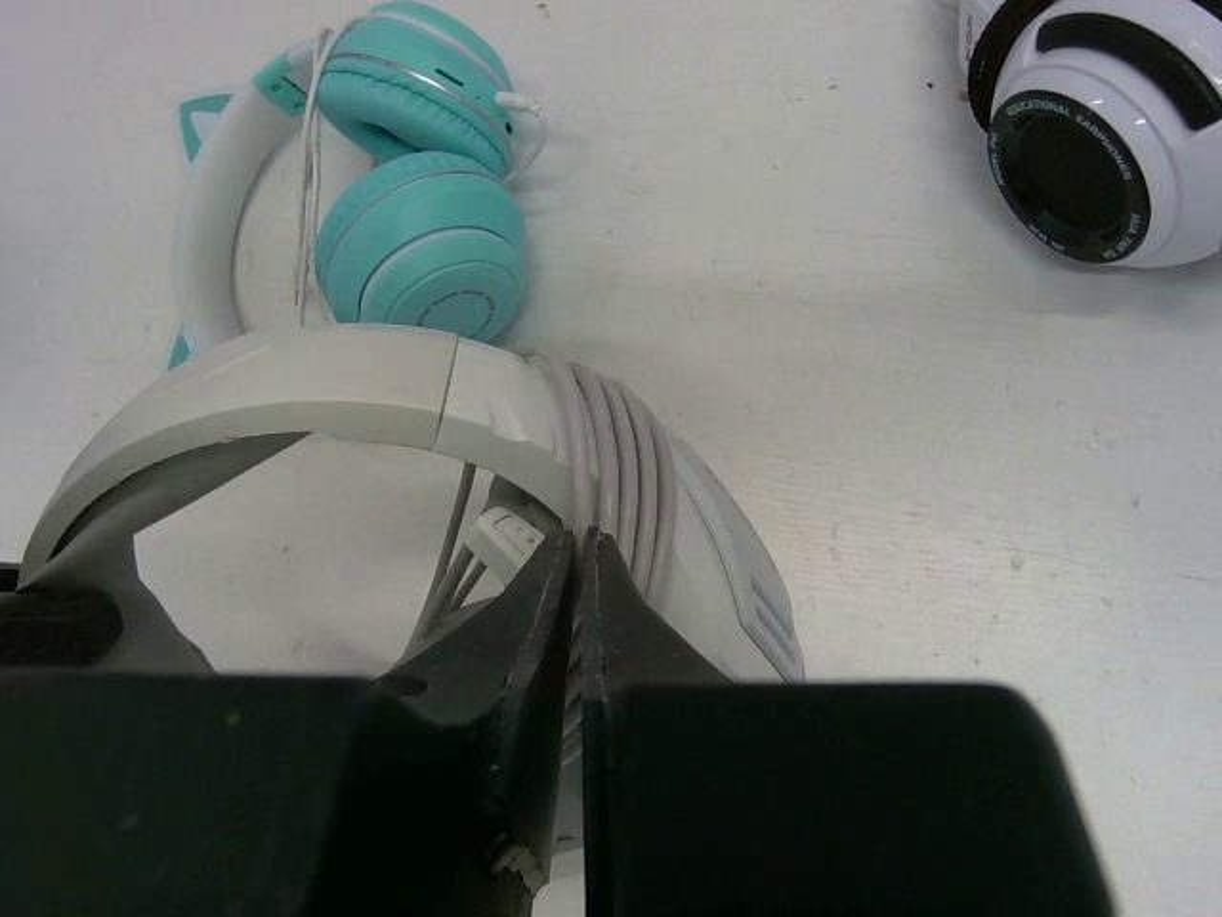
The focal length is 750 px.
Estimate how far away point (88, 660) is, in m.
0.177
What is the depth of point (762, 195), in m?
0.327
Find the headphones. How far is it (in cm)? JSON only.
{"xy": [1096, 94], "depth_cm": 22.1}
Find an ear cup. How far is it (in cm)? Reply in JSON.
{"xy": [401, 262], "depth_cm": 27.3}
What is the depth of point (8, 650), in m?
0.157
